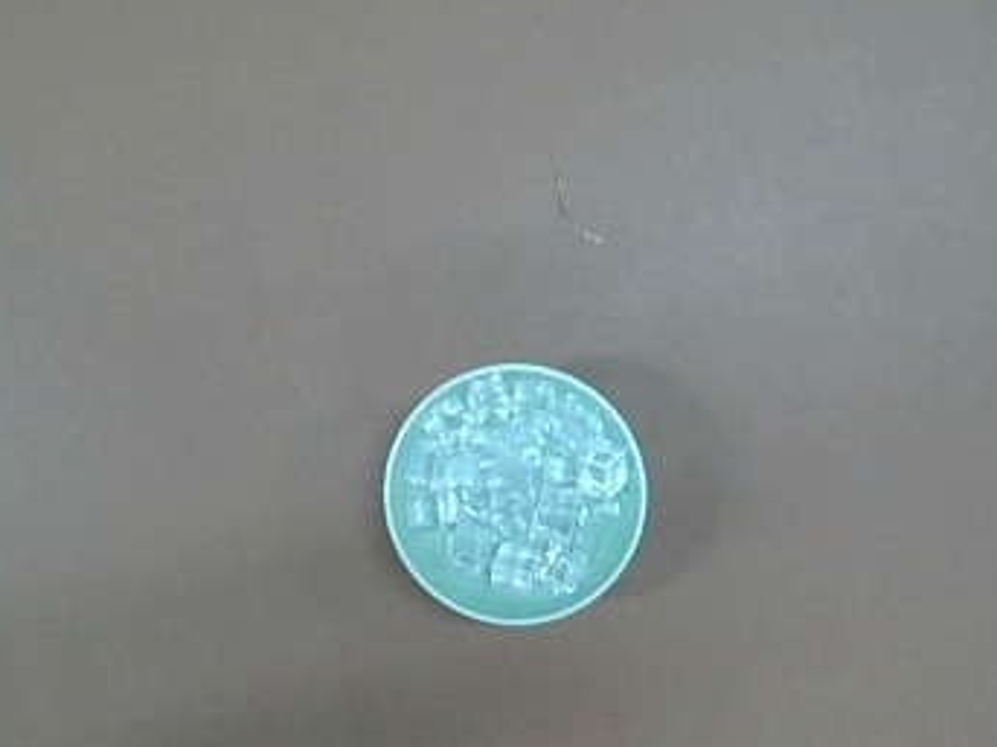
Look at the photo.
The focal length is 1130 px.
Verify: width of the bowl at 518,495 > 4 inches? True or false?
true

